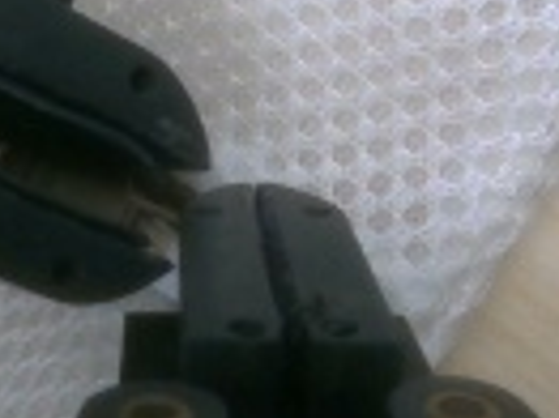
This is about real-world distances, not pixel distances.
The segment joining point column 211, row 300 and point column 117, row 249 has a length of 0.9 inches.
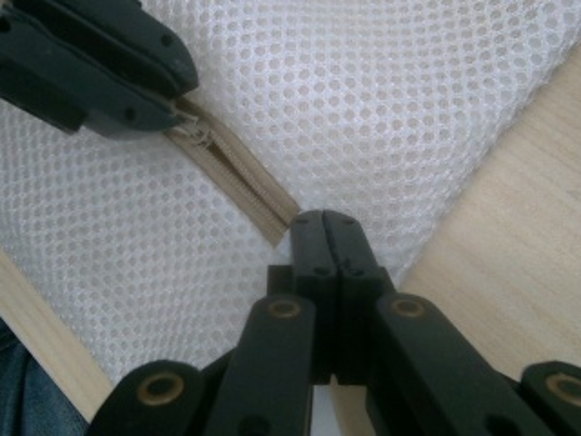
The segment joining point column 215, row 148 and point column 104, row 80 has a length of 1.5 inches.
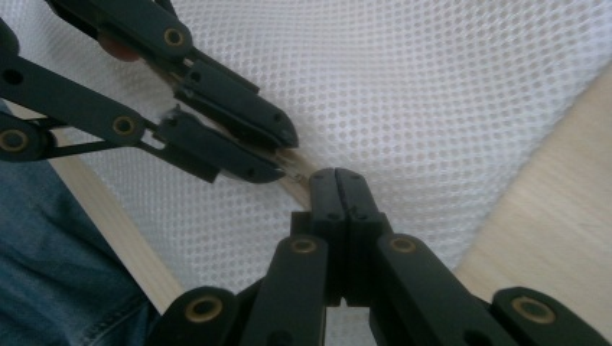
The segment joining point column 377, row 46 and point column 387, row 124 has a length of 1.5 inches.
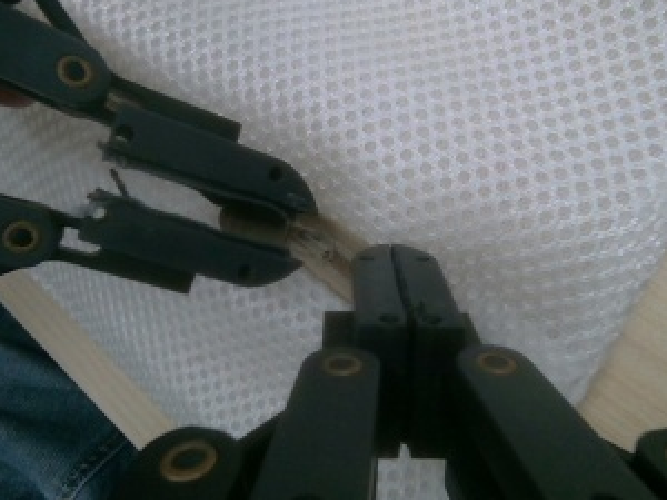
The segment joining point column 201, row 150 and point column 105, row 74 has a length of 0.8 inches.
